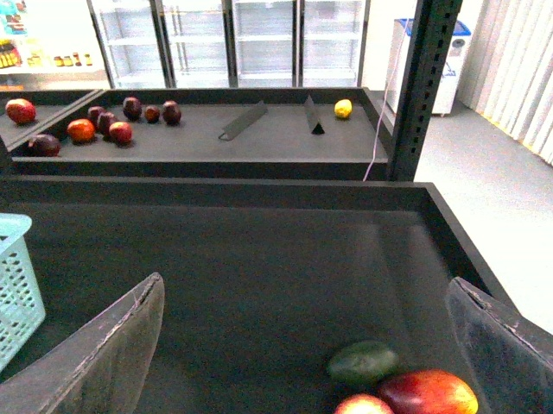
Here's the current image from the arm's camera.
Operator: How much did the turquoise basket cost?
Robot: I can't tell its price from the photo.
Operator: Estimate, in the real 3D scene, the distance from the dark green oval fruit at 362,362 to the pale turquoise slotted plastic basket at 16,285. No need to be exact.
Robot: Approx. 51 cm.
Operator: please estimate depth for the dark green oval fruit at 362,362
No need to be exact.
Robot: Approx. 47 cm.
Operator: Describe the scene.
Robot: Two dark gripper fingers reach in from the lower corners over a large black tray. A dark green oval item and some red and orange fruit-like items lie near the bottom right, and part of a pale turquoise basket shows at the left. Behind is another black tray with more round, fruit-like items, with white shelving in the background.
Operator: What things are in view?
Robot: Black trays, red, orange, dark and yellow fruit-like items, a dark green oval item, a pale turquoise basket, white shelving and two gripper fingers.
